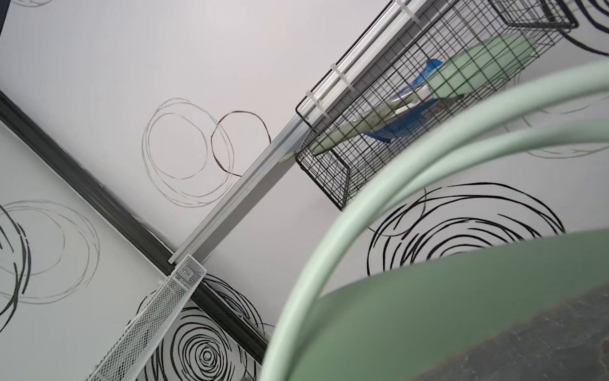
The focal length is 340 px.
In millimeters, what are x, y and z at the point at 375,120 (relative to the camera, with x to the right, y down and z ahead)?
(72, -69, 369)

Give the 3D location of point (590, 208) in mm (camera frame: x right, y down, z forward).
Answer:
(417, 26, 548)

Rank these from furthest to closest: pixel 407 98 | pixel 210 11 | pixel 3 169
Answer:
pixel 3 169, pixel 210 11, pixel 407 98

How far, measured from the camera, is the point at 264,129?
1.932 feet

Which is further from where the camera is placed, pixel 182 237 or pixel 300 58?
pixel 182 237

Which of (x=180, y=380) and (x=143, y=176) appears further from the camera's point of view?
(x=143, y=176)

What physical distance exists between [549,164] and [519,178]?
0.04 meters

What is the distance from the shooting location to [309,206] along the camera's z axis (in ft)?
2.09

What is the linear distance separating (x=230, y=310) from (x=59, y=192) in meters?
0.43

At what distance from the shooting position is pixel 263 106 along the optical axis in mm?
573

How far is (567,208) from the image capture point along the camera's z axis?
0.56m

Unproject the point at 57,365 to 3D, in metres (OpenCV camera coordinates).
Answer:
(-0.374, 0.248, 0.462)

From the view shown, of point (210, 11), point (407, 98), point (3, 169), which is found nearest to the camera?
point (407, 98)

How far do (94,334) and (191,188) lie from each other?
295 mm

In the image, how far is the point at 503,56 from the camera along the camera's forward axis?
334 mm

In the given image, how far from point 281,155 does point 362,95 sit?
6.10 inches

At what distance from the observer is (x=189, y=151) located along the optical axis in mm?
630

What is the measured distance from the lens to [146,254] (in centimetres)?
68.8

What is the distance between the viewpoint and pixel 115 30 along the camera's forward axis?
56.2cm

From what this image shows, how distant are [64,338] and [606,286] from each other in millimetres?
642

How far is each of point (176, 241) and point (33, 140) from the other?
35.1cm

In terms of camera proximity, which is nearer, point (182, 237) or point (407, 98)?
point (407, 98)

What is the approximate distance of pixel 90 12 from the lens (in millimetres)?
555
